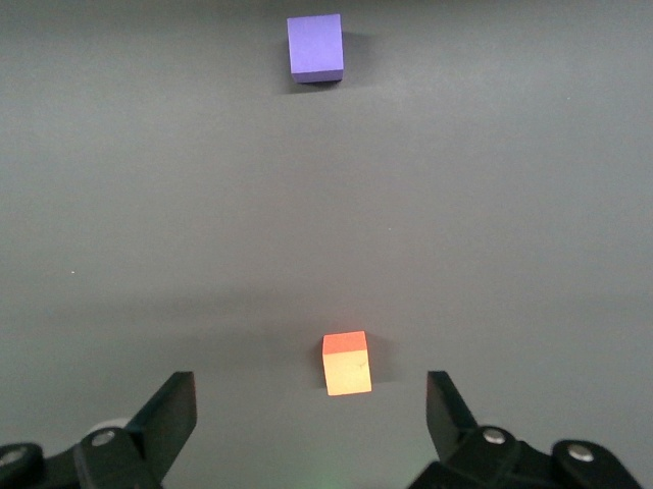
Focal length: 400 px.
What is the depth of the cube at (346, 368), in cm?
56.3
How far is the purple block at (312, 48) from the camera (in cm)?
46.2
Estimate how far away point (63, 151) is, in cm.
53.8
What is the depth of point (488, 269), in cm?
56.4
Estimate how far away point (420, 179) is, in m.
0.54
